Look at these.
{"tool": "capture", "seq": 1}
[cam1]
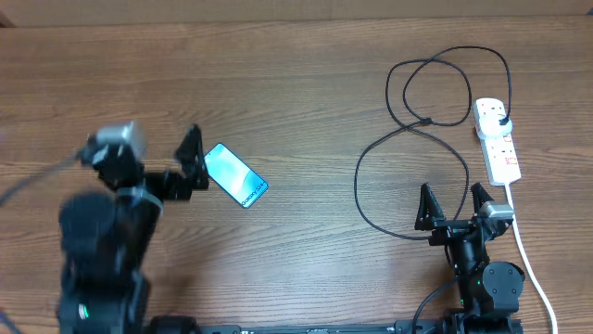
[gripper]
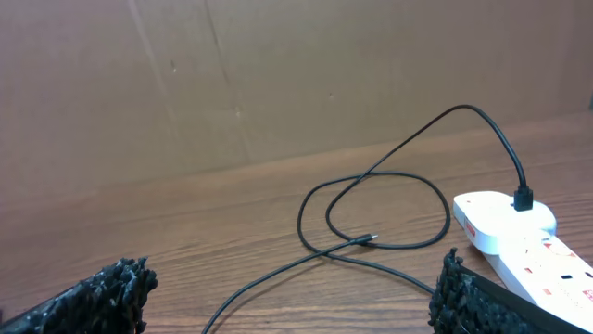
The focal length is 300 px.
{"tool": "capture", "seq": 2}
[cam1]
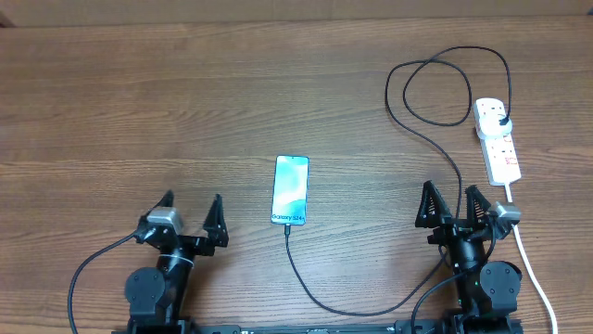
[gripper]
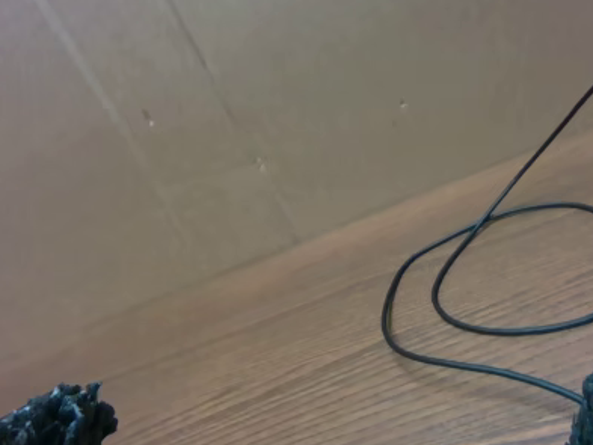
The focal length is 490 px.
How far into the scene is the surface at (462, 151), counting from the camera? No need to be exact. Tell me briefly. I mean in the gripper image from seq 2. 59 centimetres, roughly.
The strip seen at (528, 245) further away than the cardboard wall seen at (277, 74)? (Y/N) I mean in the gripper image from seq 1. N.
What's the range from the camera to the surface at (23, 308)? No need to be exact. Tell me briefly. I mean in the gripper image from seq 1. It's roughly 39 centimetres from the lens.
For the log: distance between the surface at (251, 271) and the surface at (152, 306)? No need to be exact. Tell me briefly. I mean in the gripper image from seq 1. Estimated: 12 centimetres.
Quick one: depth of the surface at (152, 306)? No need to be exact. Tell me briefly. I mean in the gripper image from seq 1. Depth: 34 centimetres.
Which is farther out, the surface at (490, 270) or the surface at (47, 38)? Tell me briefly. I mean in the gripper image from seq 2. Looks like the surface at (47, 38).
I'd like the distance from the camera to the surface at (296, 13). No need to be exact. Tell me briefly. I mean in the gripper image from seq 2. Somewhere near 55 centimetres.
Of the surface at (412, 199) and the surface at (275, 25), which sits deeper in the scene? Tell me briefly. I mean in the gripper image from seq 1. The surface at (275, 25) is further away.
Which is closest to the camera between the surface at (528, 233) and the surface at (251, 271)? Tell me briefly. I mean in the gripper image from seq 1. Pretty sure it's the surface at (528, 233).
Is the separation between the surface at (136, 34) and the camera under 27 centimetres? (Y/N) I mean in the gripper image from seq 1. N.
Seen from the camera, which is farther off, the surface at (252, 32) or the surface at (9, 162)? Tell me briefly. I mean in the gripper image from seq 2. The surface at (9, 162) is deeper.
